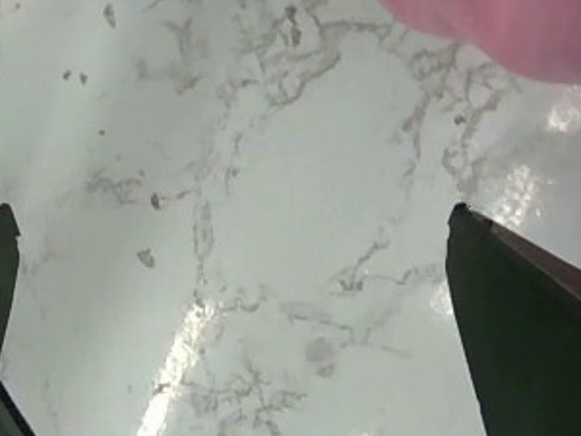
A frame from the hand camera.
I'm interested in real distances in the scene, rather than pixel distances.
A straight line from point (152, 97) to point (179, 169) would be 32 mm long.
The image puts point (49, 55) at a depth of 346 mm.
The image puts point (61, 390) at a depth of 377 mm.
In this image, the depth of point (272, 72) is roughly 262 mm.
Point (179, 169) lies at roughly 300 mm from the camera.
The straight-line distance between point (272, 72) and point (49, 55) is 139 mm.
